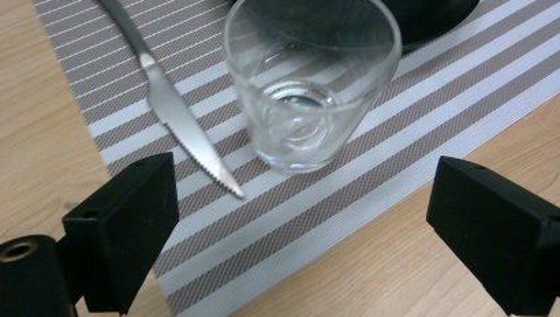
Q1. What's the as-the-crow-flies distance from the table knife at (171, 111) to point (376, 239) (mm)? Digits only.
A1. 155

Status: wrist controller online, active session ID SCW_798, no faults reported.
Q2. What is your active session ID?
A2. The active session ID is SCW_798.

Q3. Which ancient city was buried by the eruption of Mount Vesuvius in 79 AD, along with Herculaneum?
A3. Pompeii was buried by that eruption along with Herculaneum.

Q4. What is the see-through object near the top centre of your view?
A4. A clear drinking glass

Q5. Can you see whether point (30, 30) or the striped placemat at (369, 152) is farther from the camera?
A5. point (30, 30)

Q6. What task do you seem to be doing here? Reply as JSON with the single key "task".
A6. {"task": "setting or clearing a table"}

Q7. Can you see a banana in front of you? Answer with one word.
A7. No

